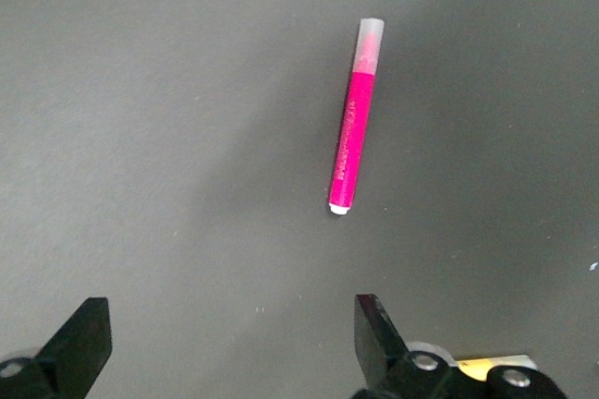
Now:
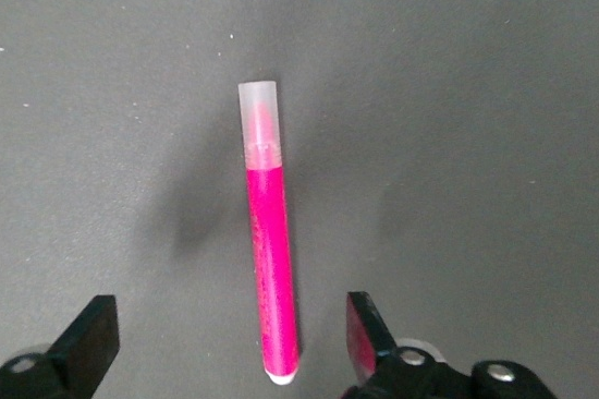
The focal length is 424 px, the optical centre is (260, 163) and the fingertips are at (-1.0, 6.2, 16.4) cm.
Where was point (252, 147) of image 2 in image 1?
[362, 58]
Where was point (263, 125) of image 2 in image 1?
[372, 46]
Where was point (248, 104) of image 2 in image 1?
[366, 31]
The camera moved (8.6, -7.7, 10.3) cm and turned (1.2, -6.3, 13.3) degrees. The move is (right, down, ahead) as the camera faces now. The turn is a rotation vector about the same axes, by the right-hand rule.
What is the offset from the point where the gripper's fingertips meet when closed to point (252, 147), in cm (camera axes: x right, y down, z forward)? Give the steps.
Same point in image 1: (362, 58)
Lens distortion: small
With the camera's turn undone = (362, 58) rotated by (-1.2, 6.3, -13.3) degrees = (385, 38)
Parallax in x = 385 − 252 = 133 px
Pixels from centre = 385 − 260 = 125 px
Depth = (focal length × move right − pixels from centre × move ahead) ÷ parallax = (424 × 8.6 − 125 × 10.3) ÷ 133 = (3646.4 − 1287.5) ÷ 133 = 2358.9 ÷ 133 = 17.7 cm
Right of the camera = (x − centre x) × depth ÷ focal length = (252 − 260) × 17.7 ÷ 424 = -0.3 cm
Down from the camera = (y − centre y) × depth ÷ focal length = (147 − 163) × 17.7 ÷ 424 = -0.7 cm
From the fingertips = (right, down, depth) − fingertips = (-0.3, -0.7, 17.7) − (-1.0, 6.2, 16.4) = (0.7, -6.9, 1.3) cm
Between the fingers? no
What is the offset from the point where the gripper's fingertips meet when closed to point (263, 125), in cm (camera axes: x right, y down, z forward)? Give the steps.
Same point in image 1: (372, 46)
Lens distortion: small
With the camera's turn undone = (372, 46) rotated by (-1.2, 6.3, -13.3) degrees = (392, 23)
Parallax in x = 392 − 263 = 129 px
Pixels from centre = 392 − 260 = 132 px
Depth = (focal length × move right − pixels from centre × move ahead) ÷ parallax = (424 × 8.6 − 132 × 10.3) ÷ 129 = (3646.4 − 1359.6) ÷ 129 = 2286.8 ÷ 129 = 17.7 cm
Right of the camera = (x − centre x) × depth ÷ focal length = (263 − 260) × 17.7 ÷ 424 = 0.1 cm
Down from the camera = (y − centre y) × depth ÷ focal length = (125 − 163) × 17.7 ÷ 424 = -1.6 cm
From the fingertips = (right, down, depth) − fingertips = (0.1, -1.6, 17.7) − (-1.0, 6.2, 16.4) = (1.1, -7.8, 1.3) cm
Between the fingers? no
